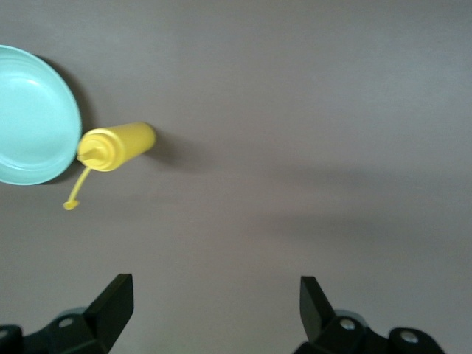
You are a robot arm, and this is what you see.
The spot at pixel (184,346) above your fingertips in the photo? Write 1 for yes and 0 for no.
0
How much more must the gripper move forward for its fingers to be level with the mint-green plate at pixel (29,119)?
0.284 metres
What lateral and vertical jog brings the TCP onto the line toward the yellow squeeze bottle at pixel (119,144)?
0.119 metres left and 0.079 metres up
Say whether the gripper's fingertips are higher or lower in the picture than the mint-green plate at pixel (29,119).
lower
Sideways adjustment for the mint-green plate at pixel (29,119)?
0.303 metres left
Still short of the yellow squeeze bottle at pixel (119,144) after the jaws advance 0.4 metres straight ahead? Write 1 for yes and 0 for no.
0
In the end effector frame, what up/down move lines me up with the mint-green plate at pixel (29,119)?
0.118 metres up
